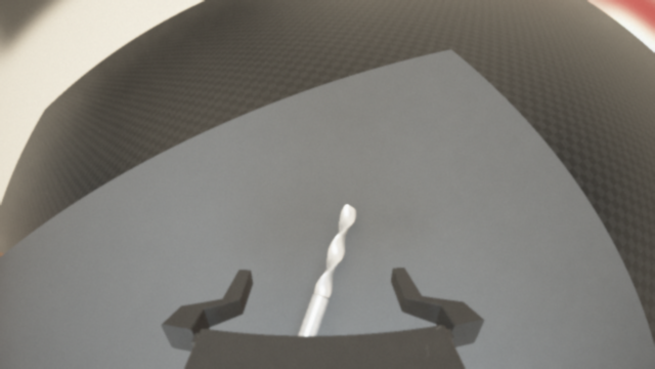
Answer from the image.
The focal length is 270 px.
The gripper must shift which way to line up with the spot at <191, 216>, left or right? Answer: For the spot at <191, 216>, it's left.
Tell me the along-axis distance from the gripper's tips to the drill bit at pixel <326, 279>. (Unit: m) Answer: Estimated 0.020m.
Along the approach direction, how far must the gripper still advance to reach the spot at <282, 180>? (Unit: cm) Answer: I'd say 9.1cm.
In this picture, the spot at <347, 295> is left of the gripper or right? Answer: Confirmed: right.
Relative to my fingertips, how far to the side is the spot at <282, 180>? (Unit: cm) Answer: 3.0cm left or so.
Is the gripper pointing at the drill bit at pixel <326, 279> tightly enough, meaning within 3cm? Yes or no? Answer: Yes.
